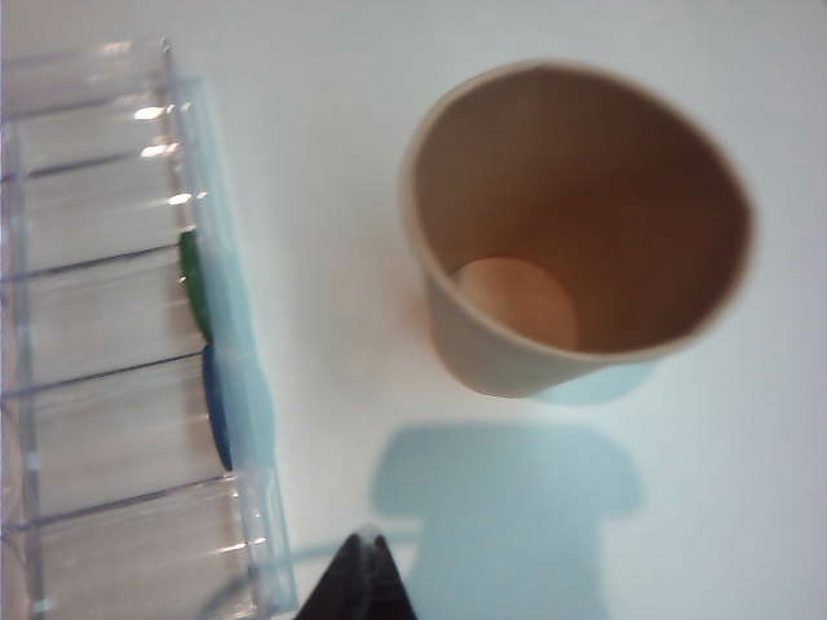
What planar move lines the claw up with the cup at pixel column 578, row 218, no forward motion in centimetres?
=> 5.5 cm right, 1.0 cm up
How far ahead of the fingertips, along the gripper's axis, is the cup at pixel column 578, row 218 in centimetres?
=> 10.8 cm
